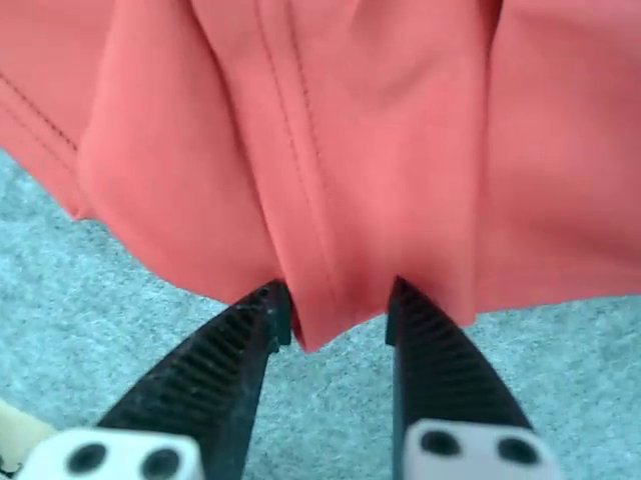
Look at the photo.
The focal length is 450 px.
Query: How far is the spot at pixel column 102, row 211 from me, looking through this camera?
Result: 13.8 cm
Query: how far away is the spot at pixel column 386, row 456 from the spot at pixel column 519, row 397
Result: 6.0 cm
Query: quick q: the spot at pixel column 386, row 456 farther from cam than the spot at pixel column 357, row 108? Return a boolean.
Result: true
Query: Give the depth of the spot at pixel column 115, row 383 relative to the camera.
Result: 17.5 cm
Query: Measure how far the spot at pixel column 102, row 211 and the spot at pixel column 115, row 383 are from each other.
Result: 7.5 cm
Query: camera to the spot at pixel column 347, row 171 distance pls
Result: 13.0 cm
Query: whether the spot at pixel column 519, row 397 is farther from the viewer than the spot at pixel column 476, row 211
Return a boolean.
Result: true
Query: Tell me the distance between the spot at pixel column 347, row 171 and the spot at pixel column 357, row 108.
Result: 1.8 cm
